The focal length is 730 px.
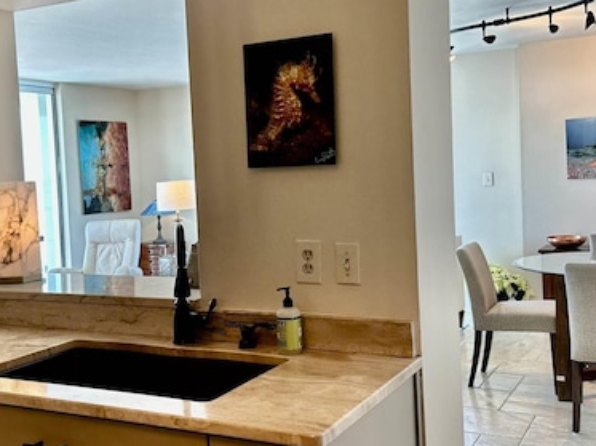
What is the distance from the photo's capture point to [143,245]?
303 inches

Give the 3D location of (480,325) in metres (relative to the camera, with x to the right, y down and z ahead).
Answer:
(1.12, 0.63, 4.59)

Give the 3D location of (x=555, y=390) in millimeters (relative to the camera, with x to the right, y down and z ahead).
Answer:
(1518, 991, 4437)

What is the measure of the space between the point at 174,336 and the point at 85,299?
442 mm

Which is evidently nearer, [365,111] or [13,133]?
[365,111]

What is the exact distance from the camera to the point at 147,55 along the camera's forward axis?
575 cm

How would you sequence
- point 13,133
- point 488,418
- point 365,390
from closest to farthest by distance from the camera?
point 365,390 → point 13,133 → point 488,418

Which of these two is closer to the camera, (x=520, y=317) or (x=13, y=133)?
(x=13, y=133)

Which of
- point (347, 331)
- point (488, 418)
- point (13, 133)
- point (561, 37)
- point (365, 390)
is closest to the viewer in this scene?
point (365, 390)

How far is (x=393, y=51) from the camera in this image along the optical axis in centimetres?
196

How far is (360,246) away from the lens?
2.06 m

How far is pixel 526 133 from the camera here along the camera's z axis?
6.37 metres

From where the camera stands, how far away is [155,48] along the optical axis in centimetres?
549

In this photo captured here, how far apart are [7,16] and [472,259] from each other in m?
3.00

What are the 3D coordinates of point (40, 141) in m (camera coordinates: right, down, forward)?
(-2.50, -0.79, 6.94)

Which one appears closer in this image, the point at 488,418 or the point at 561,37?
the point at 488,418

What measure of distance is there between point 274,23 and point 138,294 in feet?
3.30

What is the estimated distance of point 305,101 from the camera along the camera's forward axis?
82.0 inches

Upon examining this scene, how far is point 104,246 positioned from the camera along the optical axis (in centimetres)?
656

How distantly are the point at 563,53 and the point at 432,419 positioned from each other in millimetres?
4874

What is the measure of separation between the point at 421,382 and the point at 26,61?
15.8 feet

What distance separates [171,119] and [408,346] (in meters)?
6.43

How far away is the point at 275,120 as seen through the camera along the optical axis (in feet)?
6.98
